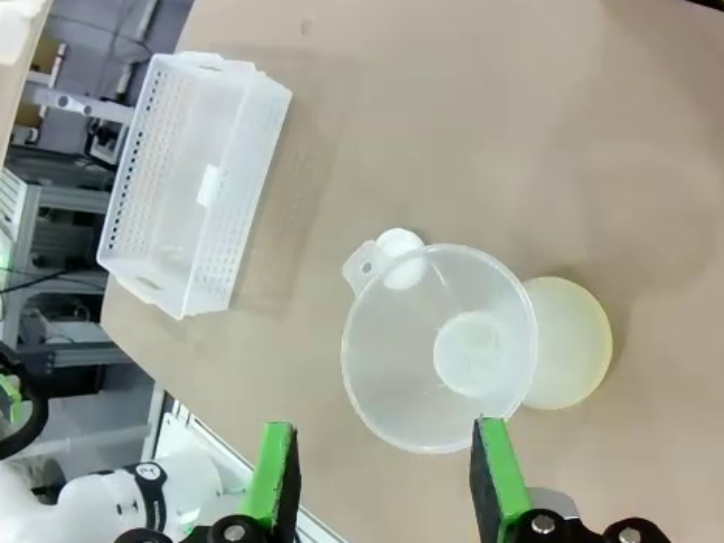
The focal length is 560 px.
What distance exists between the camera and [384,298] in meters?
0.291

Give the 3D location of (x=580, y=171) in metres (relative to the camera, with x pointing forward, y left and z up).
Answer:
(0.431, -0.177, 0.084)

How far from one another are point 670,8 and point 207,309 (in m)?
0.558

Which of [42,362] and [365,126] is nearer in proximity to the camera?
[365,126]

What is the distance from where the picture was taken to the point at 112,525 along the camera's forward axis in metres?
0.653

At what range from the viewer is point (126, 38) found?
8.558 feet

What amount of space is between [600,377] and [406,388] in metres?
0.195

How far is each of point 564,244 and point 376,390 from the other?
235mm

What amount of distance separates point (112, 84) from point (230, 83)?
94.02 inches

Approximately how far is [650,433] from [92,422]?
251.5 cm

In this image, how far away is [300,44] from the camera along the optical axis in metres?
0.615

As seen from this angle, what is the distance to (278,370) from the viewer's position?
596 mm

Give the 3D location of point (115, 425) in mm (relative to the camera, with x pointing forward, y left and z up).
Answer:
(2217, 1072, -657)

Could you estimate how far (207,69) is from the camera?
0.633 meters

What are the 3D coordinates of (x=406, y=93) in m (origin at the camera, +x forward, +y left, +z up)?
(0.529, -0.043, 0.173)

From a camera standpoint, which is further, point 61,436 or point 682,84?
point 61,436

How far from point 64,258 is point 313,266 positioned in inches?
74.72

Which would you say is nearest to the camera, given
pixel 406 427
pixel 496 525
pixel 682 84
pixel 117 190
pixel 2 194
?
pixel 496 525

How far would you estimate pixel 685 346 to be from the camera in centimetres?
37.3

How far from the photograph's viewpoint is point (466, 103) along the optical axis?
1.613 feet

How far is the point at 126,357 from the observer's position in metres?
1.930

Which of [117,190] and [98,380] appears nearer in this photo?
[117,190]

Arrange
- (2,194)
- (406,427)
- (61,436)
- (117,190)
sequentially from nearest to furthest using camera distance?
(406,427)
(117,190)
(2,194)
(61,436)
